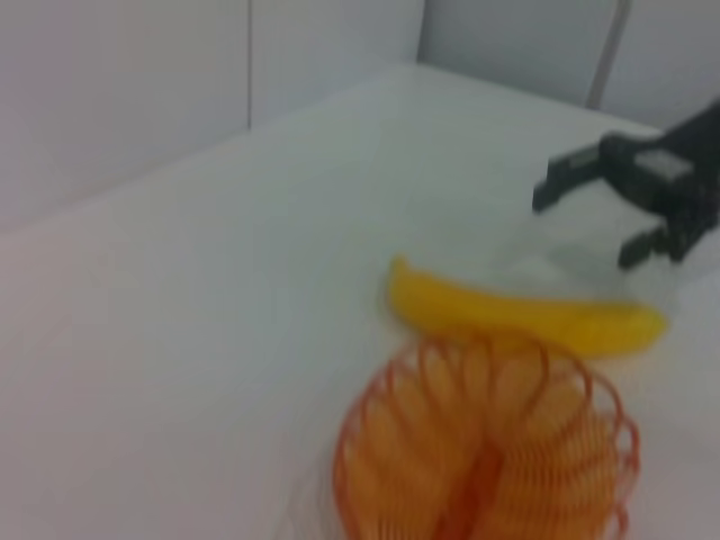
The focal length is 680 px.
distance camera to the surface at (516, 214): 60.3 cm
dist the banana @ (523, 316) to the basket @ (489, 451): 10.9 cm
greater camera distance (the basket @ (489, 451), the banana @ (523, 316)): the banana
lens-to-surface at (407, 304) distance: 44.6 cm
